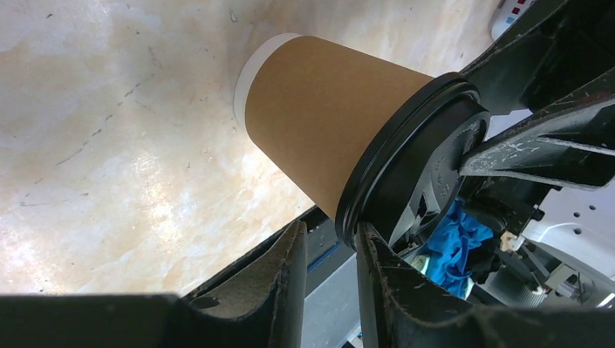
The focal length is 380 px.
Q: How far does the spot at x=304, y=345 lie from the point of view of this shot in cm? Digits only.
A: 54.6
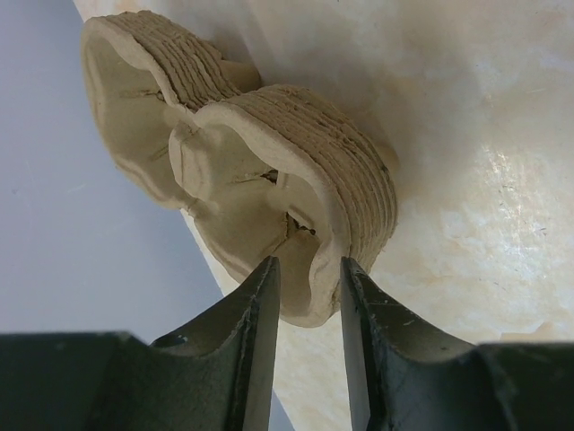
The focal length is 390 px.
Q: How far does the spot at x=92, y=323 lie from the point of view of this shot in cm? Digits only.
A: 41.5
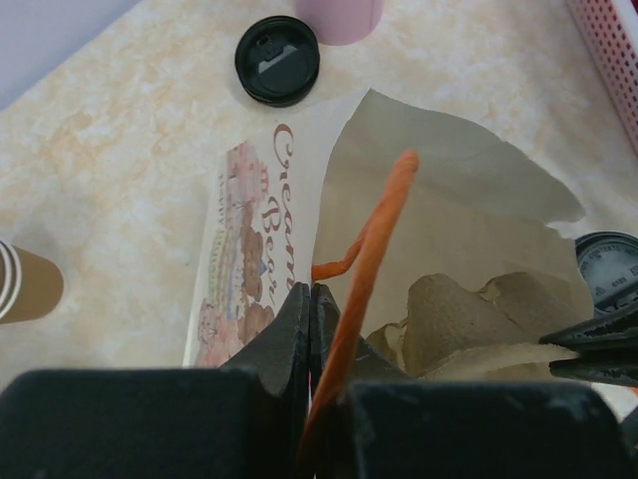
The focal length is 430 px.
Q: How far does the spot at x=285, y=20 lie from the point of view of this shot in cm? Digits only.
A: 46.5
